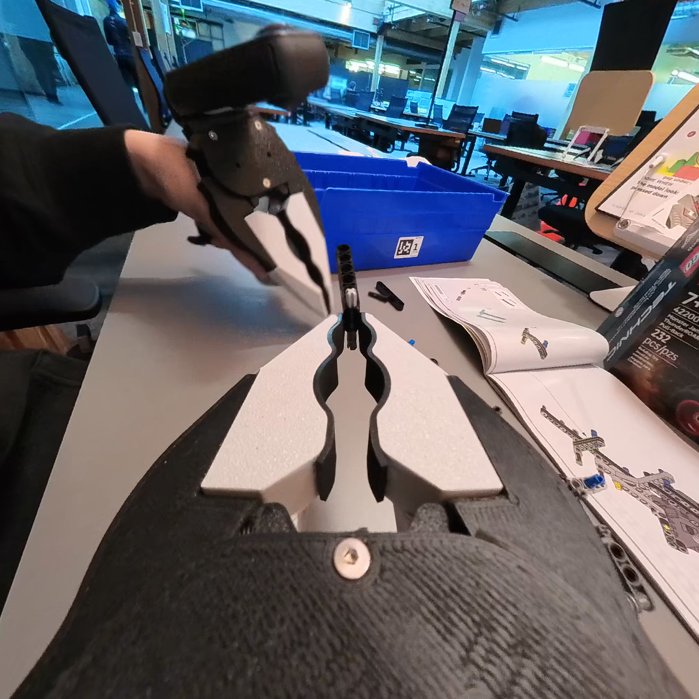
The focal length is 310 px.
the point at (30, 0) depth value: 352.0 cm
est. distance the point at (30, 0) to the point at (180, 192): 625.6 cm
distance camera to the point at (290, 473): 6.7 cm
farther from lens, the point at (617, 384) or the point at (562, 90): the point at (562, 90)
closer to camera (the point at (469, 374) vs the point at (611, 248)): the point at (469, 374)
